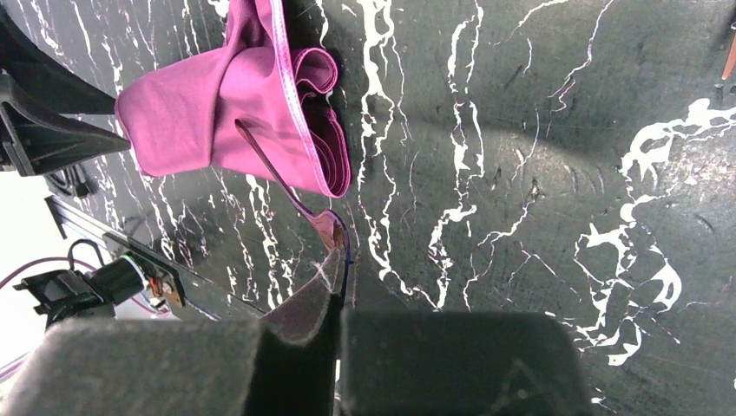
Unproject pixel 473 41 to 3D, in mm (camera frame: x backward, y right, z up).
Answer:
(-193, 54, 88)

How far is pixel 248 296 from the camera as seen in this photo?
445 mm

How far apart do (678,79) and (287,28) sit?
21.7 cm

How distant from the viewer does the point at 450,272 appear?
0.267m

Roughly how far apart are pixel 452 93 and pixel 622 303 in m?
0.153

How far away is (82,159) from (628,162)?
0.428 meters

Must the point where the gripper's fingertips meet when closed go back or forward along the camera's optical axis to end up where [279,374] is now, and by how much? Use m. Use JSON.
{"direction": "back", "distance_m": 0.106}

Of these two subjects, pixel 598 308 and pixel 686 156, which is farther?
pixel 598 308

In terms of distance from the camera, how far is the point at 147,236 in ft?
1.746

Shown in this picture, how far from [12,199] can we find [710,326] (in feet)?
3.058

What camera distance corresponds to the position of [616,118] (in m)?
0.174

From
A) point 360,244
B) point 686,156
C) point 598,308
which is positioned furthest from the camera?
point 360,244

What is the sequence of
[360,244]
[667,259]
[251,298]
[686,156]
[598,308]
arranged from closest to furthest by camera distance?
[686,156] < [667,259] < [598,308] < [360,244] < [251,298]

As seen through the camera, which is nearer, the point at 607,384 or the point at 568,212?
the point at 568,212

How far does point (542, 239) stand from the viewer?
220 millimetres

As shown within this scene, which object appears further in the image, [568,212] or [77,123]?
[77,123]

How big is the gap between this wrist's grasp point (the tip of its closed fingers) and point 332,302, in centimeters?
6.0

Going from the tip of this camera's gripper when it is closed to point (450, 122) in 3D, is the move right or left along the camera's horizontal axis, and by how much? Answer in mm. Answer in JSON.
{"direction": "right", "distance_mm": 55}

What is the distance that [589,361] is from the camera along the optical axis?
23.8cm

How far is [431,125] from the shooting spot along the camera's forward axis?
22.6cm

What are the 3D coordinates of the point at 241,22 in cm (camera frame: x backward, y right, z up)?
(-23.8, -8.1, 12.1)

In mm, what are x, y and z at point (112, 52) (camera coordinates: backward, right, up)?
(-378, -261, 162)

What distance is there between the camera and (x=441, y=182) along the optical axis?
0.239 meters

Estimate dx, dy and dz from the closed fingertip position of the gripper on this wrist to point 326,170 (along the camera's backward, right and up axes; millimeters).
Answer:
(-108, -21, 46)

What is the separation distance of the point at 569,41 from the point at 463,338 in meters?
0.186

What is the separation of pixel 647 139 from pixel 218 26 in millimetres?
290

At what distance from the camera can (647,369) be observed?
0.721 feet
